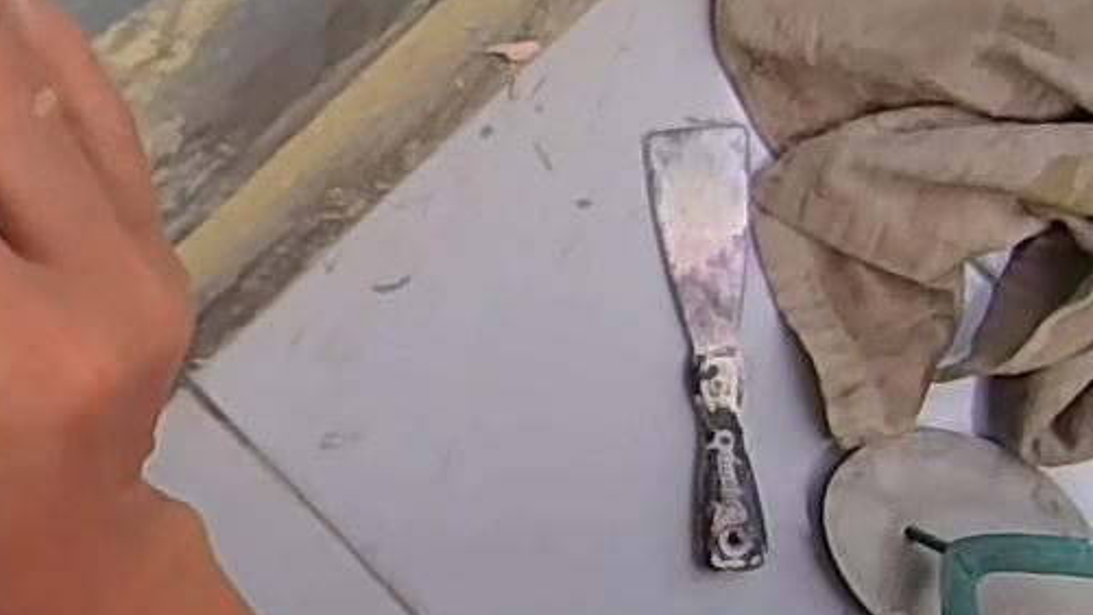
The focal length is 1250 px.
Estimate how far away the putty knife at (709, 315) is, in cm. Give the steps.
Opposite edges: (695, 123), (712, 569)
Physical size parallel to the image plane ~ 20.5 cm
Size in the image = sqrt((712 - 695)**2 + (569 - 123)**2) = 446 px
Depth = focal length * physical size / size in the image = 1250 * 20.5 / 446 = 57.5 cm
